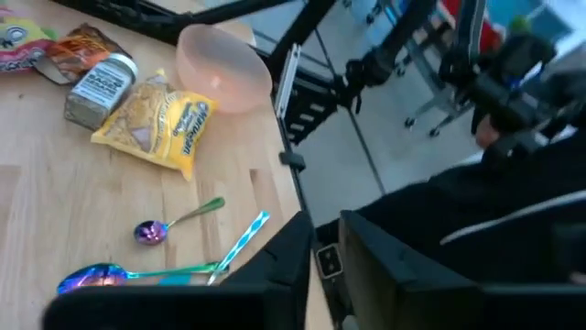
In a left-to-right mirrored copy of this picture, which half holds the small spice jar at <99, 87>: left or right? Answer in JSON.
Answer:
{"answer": "right"}
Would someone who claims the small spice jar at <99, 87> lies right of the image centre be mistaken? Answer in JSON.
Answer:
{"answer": "yes"}
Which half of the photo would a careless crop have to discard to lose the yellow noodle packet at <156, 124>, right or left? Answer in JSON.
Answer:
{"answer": "left"}
